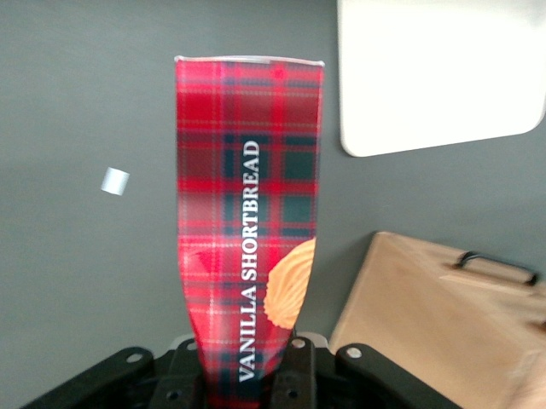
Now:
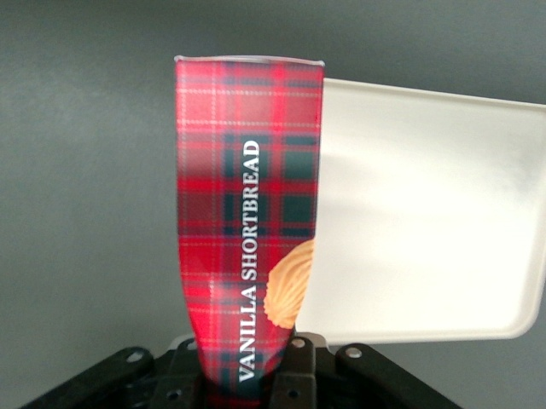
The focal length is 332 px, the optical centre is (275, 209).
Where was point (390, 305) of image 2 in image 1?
[448, 121]
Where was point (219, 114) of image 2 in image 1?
moved
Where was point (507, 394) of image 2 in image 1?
[523, 174]
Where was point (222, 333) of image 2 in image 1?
moved
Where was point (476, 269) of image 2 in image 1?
[504, 89]
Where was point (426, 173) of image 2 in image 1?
[470, 23]
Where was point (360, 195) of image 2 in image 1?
[426, 46]
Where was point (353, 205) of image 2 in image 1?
[422, 54]
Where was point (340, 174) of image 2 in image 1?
[413, 33]
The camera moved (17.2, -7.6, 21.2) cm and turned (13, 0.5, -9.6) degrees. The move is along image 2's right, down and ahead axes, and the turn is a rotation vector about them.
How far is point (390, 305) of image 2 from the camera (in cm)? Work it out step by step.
Match in image 1: (448, 121)
Lens distortion: small
With the camera's turn undone = (448, 121) rotated by (-13, -0.5, 9.6) degrees = (446, 227)
Shift in y = 227 - 305 = -78 px
Pixels from centre = 227 - 209 = 18 px
Depth = (focal length * move down - pixels from centre * move ahead) / shift = (332 * (-7.6) - 18 * 21.2) / (-78) = (-2523.2 - 381.6) / (-78) = -2904.8 / (-78) = 37.2 cm
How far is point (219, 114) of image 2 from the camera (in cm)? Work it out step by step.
Match in image 1: it moved, so can't triangulate
Estimated depth ≈ 8.6 cm
